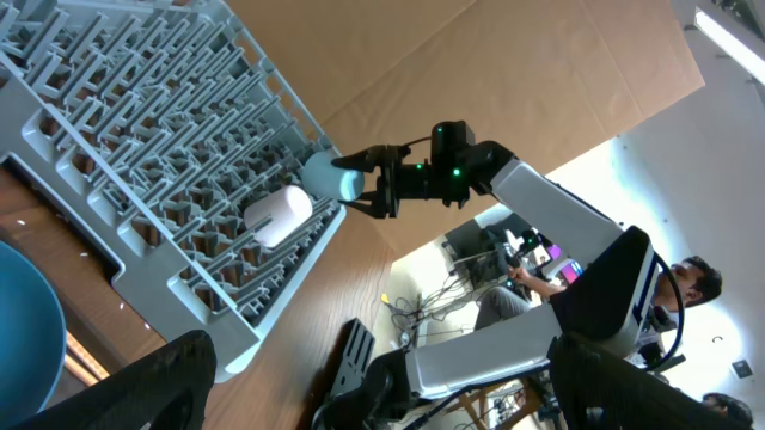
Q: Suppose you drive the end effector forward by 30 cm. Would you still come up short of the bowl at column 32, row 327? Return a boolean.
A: False
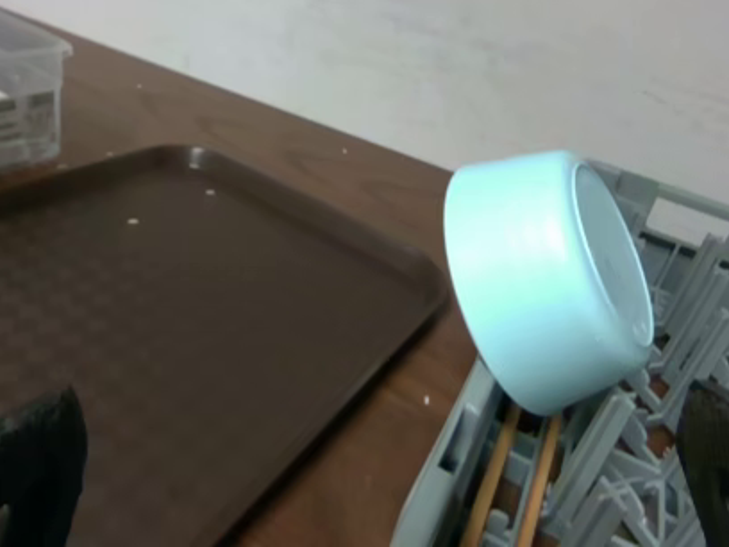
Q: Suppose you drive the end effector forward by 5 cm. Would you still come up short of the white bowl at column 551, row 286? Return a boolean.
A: True
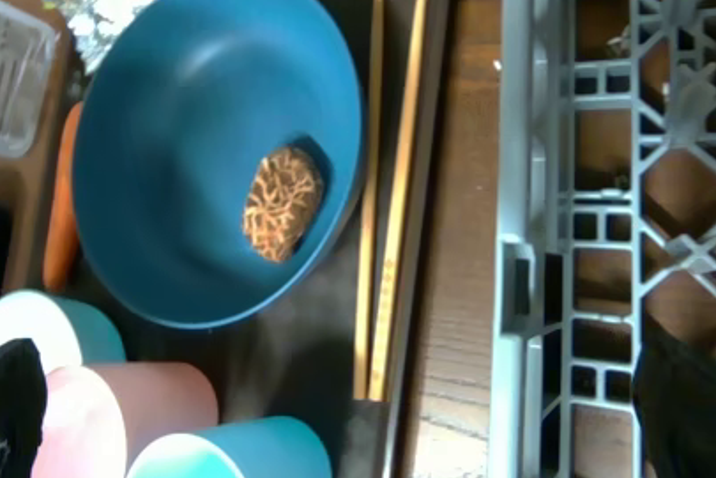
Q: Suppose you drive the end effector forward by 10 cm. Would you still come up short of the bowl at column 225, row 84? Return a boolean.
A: True
